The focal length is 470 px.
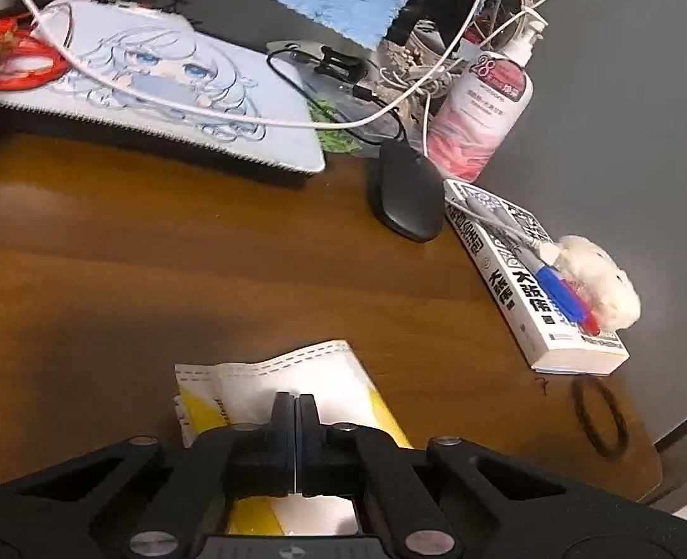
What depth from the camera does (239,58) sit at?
0.343 meters

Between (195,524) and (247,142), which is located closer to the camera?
(195,524)

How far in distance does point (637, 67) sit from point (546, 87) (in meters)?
0.118

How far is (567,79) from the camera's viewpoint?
1.428 feet

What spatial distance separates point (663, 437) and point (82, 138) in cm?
48.9

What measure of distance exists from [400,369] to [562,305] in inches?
6.20

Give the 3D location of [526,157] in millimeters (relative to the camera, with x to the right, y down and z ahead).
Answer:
(207, -136, 484)

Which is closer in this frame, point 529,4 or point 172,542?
point 172,542

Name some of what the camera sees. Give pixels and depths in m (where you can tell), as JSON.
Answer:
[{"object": "lotion bottle", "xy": [482, 109], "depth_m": 0.414}, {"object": "book", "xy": [538, 292], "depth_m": 0.321}, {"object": "black hair tie", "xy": [598, 418]}, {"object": "brown wooden table", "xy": [105, 267], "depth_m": 0.188}, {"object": "shopping bag", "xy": [324, 371], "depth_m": 0.177}, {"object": "black mouse", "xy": [406, 198], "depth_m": 0.338}]

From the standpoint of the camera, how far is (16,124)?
0.679 feet

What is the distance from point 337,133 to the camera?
1.102 feet

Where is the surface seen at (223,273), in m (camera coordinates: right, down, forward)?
(-0.058, -0.003, 0.222)

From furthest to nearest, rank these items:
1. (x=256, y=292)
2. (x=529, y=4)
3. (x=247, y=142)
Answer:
(x=529, y=4)
(x=247, y=142)
(x=256, y=292)

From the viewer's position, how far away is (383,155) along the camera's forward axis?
356mm

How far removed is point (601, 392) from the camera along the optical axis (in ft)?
1.062

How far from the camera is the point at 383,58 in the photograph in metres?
0.472

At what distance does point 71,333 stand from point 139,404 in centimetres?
4.0

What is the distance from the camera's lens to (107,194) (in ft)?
0.723
